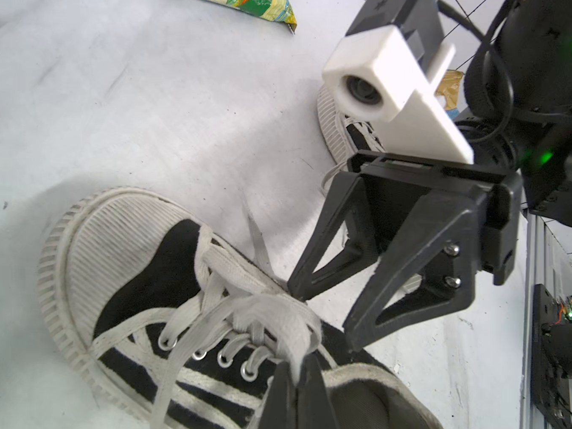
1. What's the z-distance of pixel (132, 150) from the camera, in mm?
195
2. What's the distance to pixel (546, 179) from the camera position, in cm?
16.0
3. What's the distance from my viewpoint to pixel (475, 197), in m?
0.126
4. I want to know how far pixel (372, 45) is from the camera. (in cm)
10.4
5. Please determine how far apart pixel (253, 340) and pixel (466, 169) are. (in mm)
130
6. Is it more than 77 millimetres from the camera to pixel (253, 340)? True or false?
true
